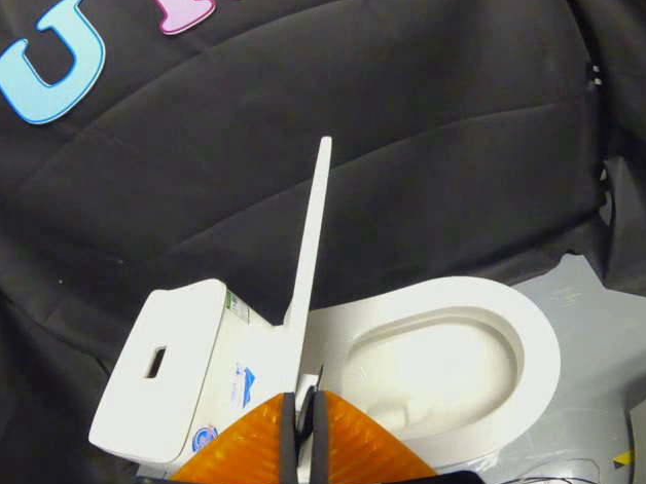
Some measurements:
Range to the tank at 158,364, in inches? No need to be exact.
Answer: Around 18 in.
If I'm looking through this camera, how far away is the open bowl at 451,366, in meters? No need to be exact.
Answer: Around 0.60 m.
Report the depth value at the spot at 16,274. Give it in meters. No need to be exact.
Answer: Around 0.72 m.
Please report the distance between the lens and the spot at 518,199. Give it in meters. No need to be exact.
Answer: Around 0.82 m.
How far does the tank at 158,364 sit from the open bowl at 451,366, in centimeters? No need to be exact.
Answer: Around 55 cm.
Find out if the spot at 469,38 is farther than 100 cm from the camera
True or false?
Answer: False.
